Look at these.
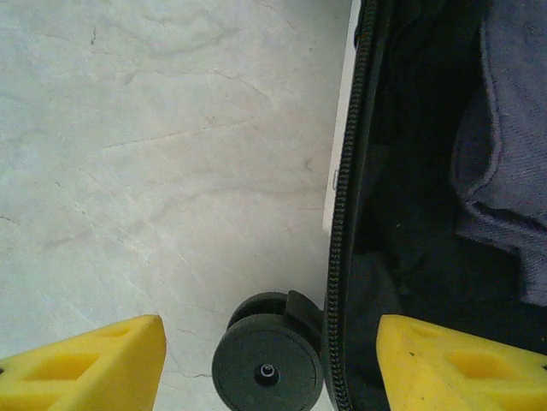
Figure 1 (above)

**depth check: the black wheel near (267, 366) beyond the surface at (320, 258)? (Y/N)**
N

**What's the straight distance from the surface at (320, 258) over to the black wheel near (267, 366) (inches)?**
3.1

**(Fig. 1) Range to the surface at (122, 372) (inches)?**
2.7

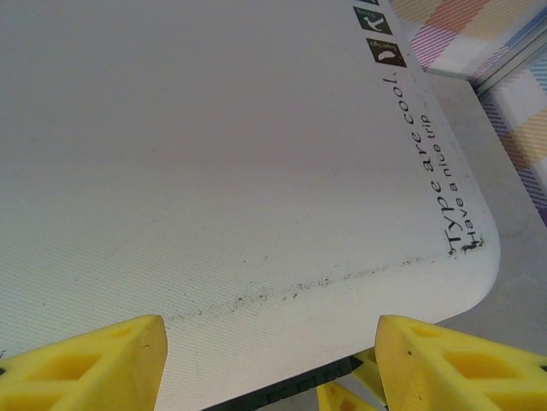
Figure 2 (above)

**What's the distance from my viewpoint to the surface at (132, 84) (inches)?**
5.9

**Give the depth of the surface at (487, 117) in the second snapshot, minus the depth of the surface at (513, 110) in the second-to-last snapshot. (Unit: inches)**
21.3

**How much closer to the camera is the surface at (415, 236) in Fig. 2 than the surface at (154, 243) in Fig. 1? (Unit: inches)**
2.4

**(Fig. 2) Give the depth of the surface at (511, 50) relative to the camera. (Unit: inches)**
26.3

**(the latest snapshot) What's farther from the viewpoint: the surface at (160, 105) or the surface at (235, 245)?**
surface at (160, 105)

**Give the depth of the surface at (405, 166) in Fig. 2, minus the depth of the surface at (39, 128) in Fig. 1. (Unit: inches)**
-2.0

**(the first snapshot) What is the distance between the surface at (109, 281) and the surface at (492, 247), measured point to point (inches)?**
8.8

